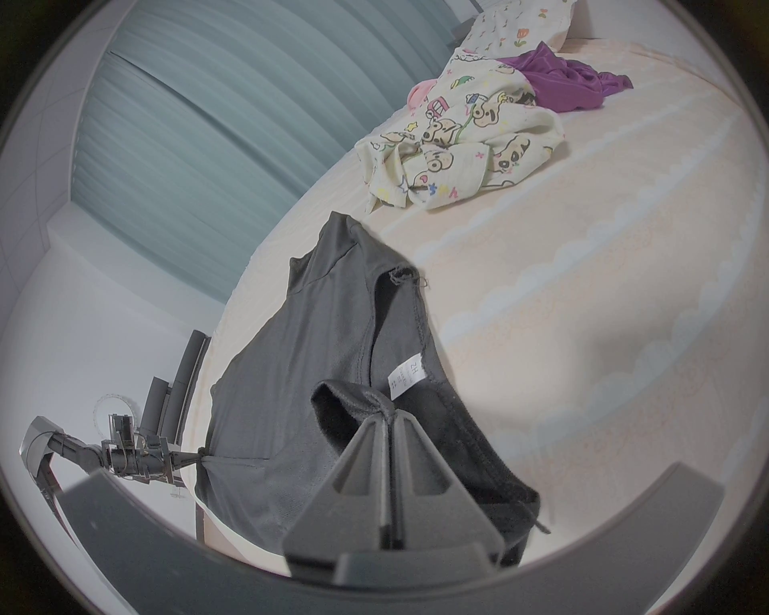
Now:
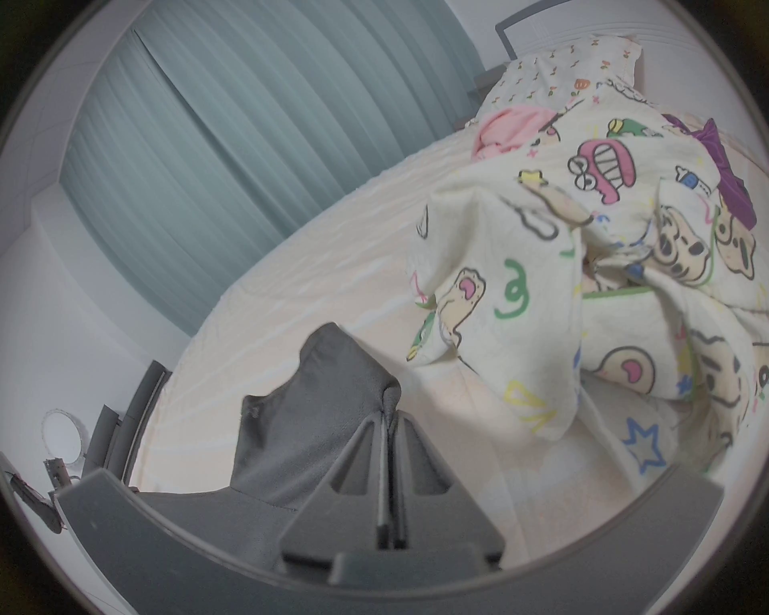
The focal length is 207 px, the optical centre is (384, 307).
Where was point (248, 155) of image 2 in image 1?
[253, 132]
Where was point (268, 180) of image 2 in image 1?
[275, 150]
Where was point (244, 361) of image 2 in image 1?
[287, 261]
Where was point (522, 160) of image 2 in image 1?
[408, 119]
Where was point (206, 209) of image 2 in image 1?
[223, 186]
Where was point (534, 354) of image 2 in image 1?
[380, 178]
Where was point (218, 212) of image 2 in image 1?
[234, 186]
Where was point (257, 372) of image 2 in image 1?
hidden
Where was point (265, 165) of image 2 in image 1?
[270, 137]
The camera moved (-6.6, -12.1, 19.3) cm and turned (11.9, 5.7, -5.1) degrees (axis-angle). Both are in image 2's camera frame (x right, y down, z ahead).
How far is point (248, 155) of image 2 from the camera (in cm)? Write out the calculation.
In image 1: (253, 132)
Lens distortion: too large to triangulate
Depth by eye: about 91.5 cm
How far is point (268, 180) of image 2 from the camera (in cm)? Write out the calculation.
In image 1: (275, 150)
Lens distortion: too large to triangulate
Depth by eye: about 103.5 cm
